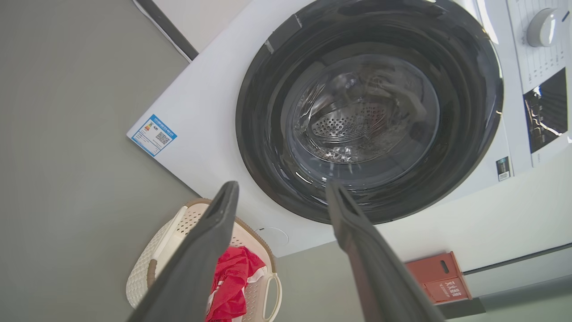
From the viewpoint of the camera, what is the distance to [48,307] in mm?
314

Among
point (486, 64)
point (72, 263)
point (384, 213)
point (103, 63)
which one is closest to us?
point (486, 64)

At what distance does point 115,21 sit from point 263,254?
887 mm

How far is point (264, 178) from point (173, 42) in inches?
29.48

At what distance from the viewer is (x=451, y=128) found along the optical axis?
39.8 cm

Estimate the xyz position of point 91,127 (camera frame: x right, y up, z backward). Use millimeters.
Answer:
(-455, 64, -501)

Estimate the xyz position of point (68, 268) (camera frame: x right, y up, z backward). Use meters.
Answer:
(-0.376, -0.200, -0.358)

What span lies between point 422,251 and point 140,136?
1.715m

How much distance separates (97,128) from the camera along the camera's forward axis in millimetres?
511

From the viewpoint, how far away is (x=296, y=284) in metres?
0.805

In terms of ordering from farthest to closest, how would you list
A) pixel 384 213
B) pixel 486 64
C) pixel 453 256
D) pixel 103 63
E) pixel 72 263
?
1. pixel 453 256
2. pixel 103 63
3. pixel 384 213
4. pixel 72 263
5. pixel 486 64

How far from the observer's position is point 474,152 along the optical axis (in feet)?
1.331

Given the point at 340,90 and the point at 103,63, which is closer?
the point at 340,90

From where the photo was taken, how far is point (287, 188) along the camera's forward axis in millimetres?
527

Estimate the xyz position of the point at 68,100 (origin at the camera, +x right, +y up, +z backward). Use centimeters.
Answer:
(-50.1, 12.4, -48.5)

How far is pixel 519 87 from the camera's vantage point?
0.366 m

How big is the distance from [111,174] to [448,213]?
1568 mm

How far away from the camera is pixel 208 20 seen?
0.879 metres

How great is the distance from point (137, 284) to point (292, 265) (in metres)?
0.590

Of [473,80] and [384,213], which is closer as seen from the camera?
[473,80]

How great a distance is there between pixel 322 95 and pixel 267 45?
0.151 metres

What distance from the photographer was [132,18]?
78.0 centimetres

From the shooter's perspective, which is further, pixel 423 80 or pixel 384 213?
pixel 384 213
